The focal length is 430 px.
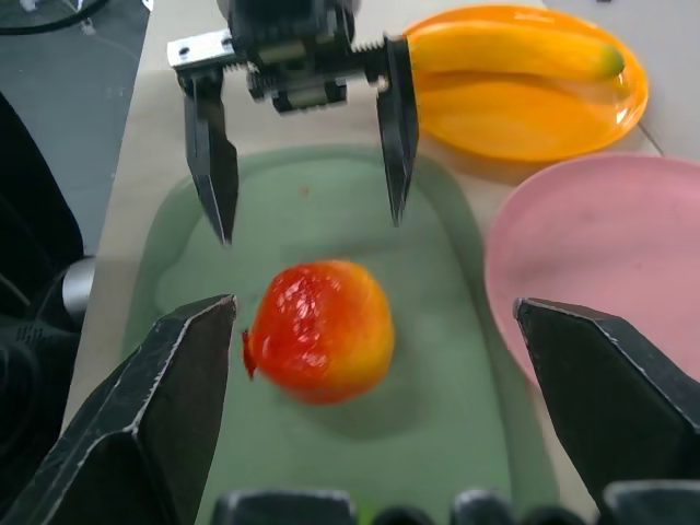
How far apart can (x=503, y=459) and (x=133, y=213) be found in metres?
0.267

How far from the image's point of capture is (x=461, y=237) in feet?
0.888

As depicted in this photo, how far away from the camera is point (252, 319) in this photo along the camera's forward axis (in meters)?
0.243

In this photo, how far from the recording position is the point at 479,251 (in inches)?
10.43

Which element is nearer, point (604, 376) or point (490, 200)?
point (604, 376)

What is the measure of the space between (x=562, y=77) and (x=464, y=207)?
5.99 inches

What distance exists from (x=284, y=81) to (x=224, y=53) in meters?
0.031

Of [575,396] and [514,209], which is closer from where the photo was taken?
[575,396]

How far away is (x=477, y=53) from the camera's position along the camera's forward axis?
0.341m

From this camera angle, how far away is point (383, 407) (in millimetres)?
216

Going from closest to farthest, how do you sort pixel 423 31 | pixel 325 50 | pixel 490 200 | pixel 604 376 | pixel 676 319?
pixel 604 376 → pixel 325 50 → pixel 676 319 → pixel 490 200 → pixel 423 31

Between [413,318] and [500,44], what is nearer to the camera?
[413,318]

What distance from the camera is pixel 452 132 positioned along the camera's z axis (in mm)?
320

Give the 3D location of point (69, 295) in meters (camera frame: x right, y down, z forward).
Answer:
(-0.237, 0.029, 0.367)

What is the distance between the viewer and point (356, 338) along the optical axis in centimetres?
18.0

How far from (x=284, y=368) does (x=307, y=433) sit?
0.049m

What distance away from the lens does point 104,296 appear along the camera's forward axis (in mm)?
256

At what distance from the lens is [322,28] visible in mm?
170

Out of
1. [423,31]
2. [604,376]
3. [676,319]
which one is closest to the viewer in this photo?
[604,376]

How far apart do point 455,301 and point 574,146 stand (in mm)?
155

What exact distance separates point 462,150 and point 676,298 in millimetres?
160

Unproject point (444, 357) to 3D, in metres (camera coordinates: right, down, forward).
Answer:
(0.052, 0.050, 0.229)

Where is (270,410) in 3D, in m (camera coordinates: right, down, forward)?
(-0.038, 0.075, 0.216)
